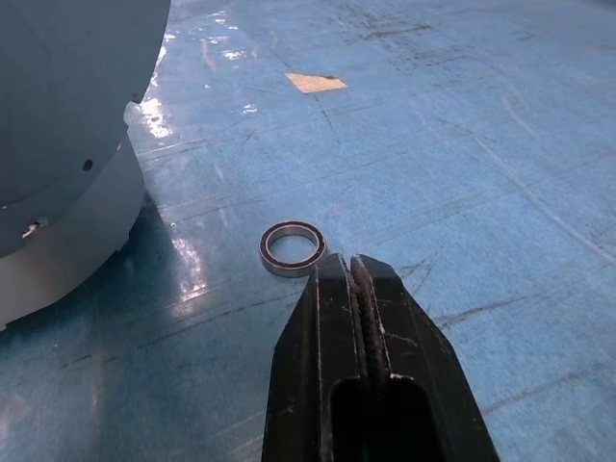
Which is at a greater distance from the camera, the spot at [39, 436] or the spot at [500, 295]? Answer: The spot at [500, 295].
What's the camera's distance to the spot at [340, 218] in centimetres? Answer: Roughly 13.3 cm.
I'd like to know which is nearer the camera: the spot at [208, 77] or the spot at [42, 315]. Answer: The spot at [42, 315].
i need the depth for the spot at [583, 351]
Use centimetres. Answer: Roughly 9.8 cm.
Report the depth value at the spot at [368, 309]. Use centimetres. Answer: Roughly 7.2 cm.
